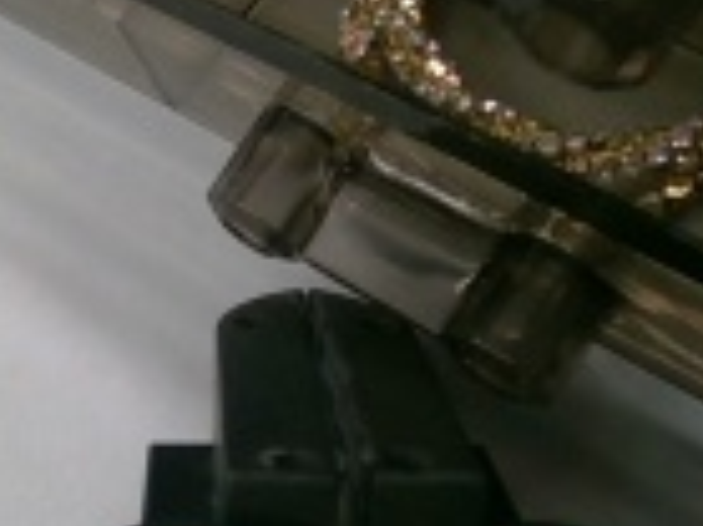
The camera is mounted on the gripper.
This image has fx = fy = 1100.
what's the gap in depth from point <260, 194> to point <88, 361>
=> approximately 2.9 cm
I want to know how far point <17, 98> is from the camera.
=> approximately 13.0 cm
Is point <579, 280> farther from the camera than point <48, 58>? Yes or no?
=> no
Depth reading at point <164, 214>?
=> approximately 12.1 cm
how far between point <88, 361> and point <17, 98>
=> approximately 3.6 cm
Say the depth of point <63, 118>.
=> approximately 12.8 cm
